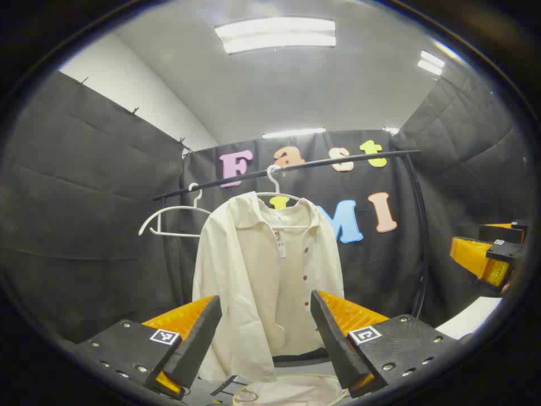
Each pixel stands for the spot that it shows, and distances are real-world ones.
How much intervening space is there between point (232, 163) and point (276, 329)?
1378 mm

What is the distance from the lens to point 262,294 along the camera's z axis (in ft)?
1.326

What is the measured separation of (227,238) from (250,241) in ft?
0.224

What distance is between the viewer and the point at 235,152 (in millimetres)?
1524

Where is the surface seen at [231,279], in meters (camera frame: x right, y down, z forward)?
(-0.084, 0.190, 0.355)

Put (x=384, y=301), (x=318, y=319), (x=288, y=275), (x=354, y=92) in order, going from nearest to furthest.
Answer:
(x=318, y=319), (x=288, y=275), (x=384, y=301), (x=354, y=92)

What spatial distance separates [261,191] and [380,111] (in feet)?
8.531

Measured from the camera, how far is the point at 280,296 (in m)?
0.439

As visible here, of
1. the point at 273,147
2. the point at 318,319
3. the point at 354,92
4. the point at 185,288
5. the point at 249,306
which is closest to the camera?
the point at 318,319

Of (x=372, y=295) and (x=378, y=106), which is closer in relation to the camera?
(x=372, y=295)

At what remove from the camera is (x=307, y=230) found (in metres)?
0.478

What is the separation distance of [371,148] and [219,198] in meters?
1.276

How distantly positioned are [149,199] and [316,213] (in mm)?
1090

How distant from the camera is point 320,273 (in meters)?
0.475

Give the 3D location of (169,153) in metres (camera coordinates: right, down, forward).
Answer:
(-0.898, -0.506, 1.380)

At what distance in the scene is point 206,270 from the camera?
374 mm

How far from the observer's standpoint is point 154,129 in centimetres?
119.8

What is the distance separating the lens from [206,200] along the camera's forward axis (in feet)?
4.391

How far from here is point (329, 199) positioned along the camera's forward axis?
46.26 inches

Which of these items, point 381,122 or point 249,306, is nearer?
point 249,306

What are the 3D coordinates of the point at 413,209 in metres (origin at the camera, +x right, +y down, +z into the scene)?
(0.924, 0.046, 0.892)

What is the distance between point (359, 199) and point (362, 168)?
27.8 cm

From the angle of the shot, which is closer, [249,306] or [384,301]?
[249,306]
